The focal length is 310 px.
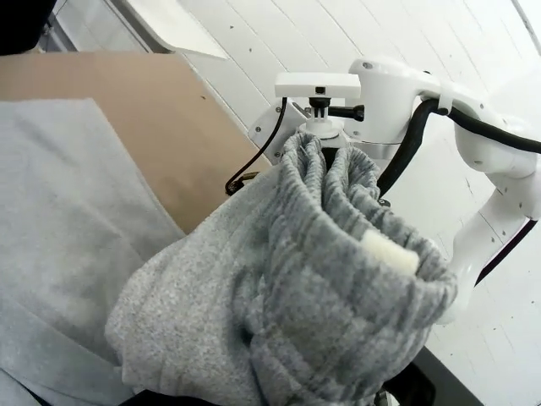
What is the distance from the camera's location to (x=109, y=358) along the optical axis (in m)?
0.173

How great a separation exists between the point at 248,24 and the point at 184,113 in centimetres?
132.3

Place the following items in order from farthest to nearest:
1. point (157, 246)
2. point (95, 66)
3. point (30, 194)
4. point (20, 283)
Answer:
point (95, 66) > point (157, 246) > point (30, 194) > point (20, 283)

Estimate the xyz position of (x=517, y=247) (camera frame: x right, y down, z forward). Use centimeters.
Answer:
(169.5, 27.9, 157.3)

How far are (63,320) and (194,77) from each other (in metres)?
0.621

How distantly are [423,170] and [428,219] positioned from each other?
1.106 feet

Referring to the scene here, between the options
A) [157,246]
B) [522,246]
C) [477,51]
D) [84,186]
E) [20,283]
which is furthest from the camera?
[522,246]

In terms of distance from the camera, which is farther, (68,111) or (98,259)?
(68,111)

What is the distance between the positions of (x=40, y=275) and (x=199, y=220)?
21.4 centimetres

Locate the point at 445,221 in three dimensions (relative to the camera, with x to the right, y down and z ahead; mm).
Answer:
(1149, 96, 1765)

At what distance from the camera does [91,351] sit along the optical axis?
16.5 cm

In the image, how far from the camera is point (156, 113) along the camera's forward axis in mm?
419

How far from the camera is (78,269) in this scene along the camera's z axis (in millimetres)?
194

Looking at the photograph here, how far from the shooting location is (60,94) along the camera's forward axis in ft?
0.874

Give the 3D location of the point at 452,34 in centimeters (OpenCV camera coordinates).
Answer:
(108.2, -101.2, 136.1)

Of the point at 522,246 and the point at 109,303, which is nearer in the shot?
the point at 109,303

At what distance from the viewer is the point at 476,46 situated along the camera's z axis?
134.8cm

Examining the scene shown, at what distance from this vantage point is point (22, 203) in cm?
17.7

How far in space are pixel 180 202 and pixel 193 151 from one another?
124mm

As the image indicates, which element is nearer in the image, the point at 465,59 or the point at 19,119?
the point at 19,119

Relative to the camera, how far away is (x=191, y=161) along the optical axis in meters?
0.425

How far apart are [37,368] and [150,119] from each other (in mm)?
350

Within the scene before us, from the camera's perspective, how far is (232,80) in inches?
64.14
